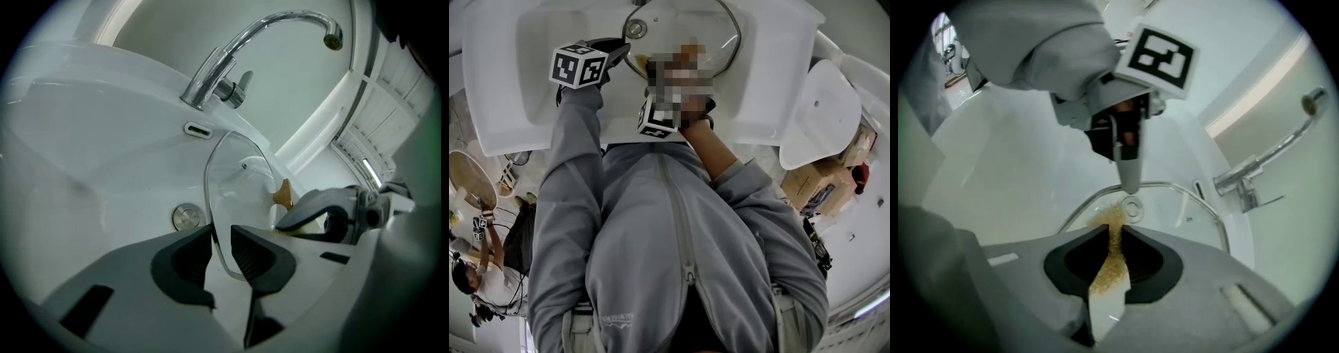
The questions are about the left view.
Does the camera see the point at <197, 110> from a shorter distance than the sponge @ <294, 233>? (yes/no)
no
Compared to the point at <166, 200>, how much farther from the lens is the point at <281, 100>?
337 millimeters
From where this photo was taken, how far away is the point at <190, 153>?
174 millimeters
